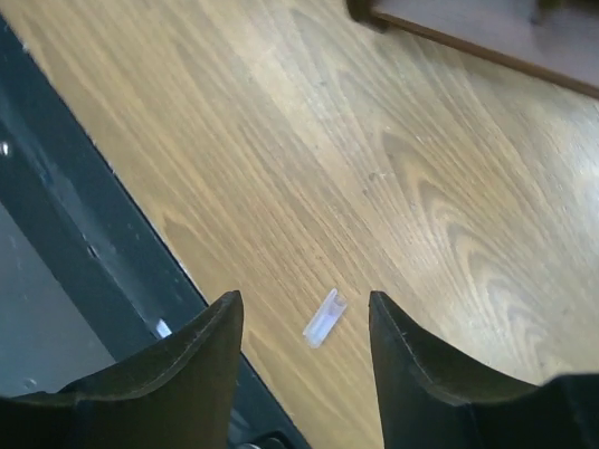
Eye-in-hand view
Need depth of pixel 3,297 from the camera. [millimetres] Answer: 446 millimetres
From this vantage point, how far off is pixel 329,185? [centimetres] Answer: 27.8 centimetres
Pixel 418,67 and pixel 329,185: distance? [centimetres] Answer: 8.6 centimetres
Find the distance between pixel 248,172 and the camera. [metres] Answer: 0.299 metres
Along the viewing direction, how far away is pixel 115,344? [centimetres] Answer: 39.3 centimetres
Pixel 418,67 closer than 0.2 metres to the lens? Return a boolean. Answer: False
